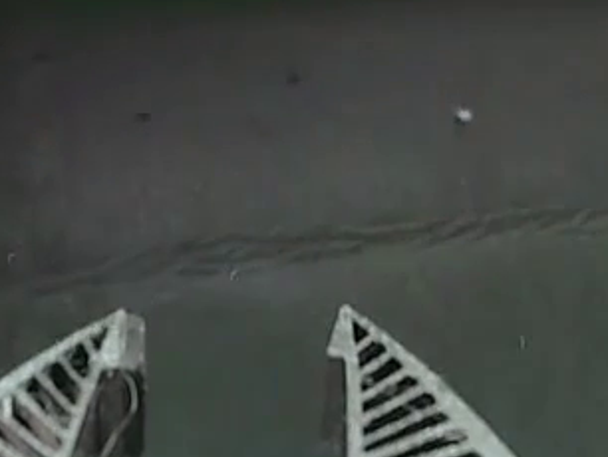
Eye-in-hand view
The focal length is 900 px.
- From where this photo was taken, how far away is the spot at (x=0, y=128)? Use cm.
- I'd estimate 40.9 cm.
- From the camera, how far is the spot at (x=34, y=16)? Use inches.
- 17.5 in from the camera.
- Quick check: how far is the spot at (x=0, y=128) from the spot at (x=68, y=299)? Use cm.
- The distance is about 9.1 cm.
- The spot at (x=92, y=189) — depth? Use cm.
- Estimated at 41.3 cm.
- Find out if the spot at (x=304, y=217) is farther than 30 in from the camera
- No.
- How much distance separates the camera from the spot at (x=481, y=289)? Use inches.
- Maybe 18.5 in.
